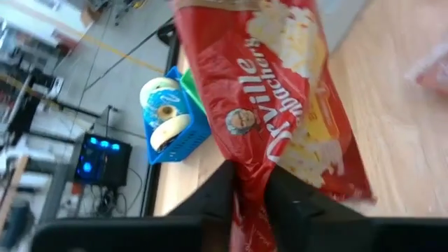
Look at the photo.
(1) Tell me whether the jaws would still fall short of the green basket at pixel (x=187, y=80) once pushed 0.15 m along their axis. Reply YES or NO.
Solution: YES
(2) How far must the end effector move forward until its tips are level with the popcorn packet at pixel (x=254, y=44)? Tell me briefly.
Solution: 0.018 m along the approach axis.
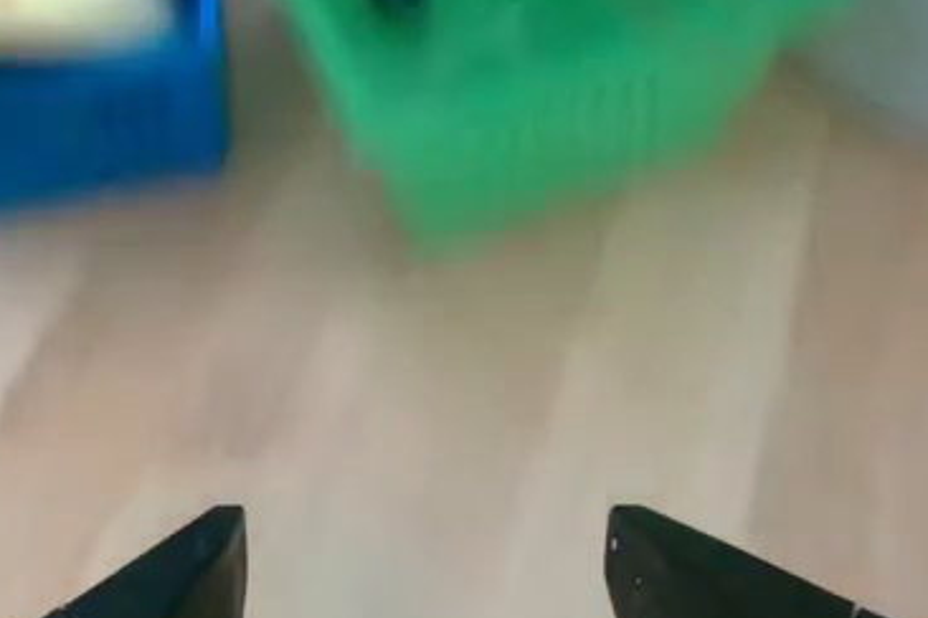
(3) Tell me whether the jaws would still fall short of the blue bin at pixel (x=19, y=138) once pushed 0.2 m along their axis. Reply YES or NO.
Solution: NO
